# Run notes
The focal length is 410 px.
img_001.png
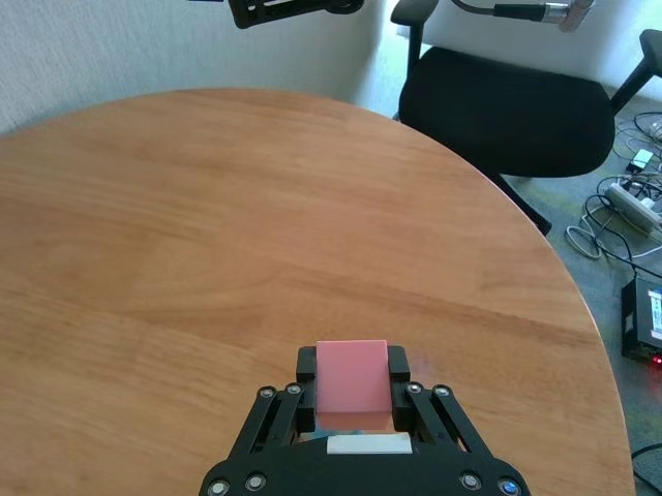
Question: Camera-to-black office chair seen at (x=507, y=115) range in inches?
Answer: 39.4 inches

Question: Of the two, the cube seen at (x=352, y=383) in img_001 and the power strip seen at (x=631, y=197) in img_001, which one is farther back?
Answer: the power strip

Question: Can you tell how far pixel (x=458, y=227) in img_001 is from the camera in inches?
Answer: 13.7 inches

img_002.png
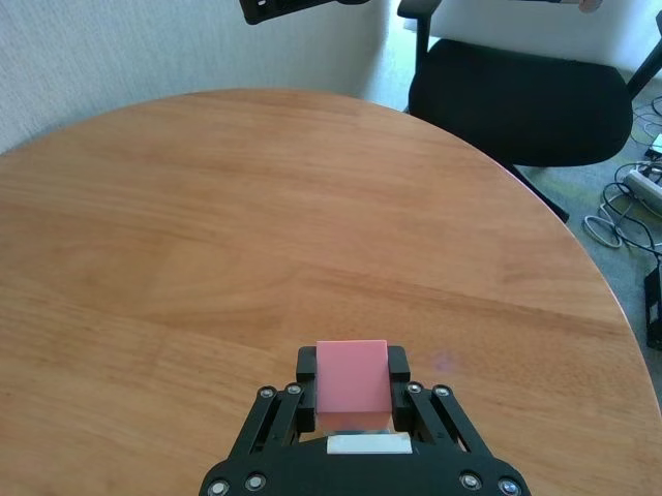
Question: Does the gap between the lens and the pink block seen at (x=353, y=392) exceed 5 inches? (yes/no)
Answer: yes

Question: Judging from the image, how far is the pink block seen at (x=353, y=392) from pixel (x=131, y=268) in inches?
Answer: 9.1 inches

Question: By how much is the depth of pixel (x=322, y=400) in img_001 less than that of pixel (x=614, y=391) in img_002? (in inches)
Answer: 3.7 inches

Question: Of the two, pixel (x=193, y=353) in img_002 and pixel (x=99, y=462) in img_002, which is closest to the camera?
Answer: pixel (x=99, y=462) in img_002

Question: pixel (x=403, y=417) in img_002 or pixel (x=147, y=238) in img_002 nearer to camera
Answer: pixel (x=403, y=417) in img_002

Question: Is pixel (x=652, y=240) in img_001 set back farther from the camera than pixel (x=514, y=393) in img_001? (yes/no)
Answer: yes

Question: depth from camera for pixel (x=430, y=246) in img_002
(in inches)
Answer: 12.8 inches

